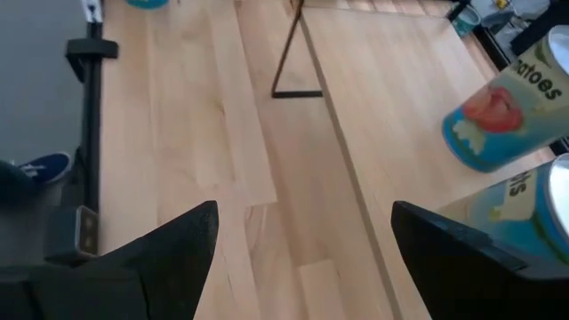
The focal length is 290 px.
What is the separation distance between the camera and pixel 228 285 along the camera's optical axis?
0.301 meters

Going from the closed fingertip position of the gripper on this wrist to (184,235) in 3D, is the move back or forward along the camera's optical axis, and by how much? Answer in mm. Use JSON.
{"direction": "back", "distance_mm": 32}

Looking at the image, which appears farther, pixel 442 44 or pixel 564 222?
pixel 442 44

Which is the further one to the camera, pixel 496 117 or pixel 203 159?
pixel 203 159

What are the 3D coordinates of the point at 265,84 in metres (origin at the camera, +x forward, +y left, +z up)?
(0.431, 0.025, 0.117)

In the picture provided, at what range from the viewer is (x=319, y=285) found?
0.322 meters

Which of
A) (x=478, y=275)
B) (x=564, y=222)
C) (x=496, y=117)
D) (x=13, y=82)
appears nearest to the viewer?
(x=478, y=275)

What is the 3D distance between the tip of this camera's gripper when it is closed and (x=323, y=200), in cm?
26.6

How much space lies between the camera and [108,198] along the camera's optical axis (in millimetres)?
312

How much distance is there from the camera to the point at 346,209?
0.371m

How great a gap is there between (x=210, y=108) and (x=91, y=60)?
17.0cm

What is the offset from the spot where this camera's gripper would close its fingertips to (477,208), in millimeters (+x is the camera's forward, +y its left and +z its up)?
(51, -98, -7)

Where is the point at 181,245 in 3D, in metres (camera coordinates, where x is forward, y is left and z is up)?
(0.075, 0.026, -0.022)

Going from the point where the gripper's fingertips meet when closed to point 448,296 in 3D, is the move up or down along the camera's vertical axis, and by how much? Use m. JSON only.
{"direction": "down", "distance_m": 0.018}

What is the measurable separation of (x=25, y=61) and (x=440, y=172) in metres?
1.554

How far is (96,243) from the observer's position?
27.7 cm

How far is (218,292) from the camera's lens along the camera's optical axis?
0.971 ft

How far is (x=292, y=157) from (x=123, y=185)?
0.672 feet

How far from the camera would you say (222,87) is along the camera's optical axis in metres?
0.410

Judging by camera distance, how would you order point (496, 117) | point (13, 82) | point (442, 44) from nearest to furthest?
point (496, 117) → point (442, 44) → point (13, 82)

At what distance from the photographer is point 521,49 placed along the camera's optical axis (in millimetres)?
2183

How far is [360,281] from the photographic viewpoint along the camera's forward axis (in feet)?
1.100

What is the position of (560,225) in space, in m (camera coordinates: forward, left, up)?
(0.121, -0.117, -0.026)

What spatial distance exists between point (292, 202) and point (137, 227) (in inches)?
6.94

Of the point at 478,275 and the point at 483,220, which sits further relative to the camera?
the point at 483,220

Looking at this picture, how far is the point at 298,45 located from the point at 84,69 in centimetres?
31.4

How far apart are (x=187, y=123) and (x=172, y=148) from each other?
0.040 metres
